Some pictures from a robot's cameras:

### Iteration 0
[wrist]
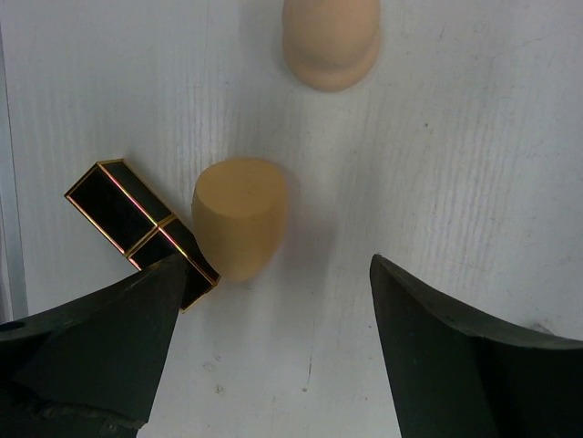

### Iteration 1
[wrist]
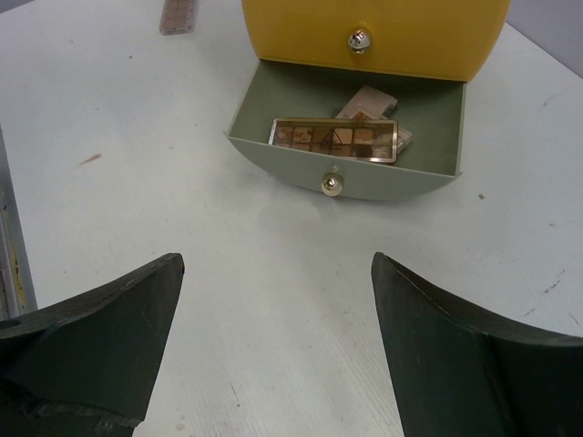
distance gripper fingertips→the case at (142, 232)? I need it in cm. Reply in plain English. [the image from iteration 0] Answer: approx 6.1 centimeters
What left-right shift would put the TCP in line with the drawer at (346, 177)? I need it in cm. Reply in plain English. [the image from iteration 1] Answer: Probably 5.9 centimeters right.
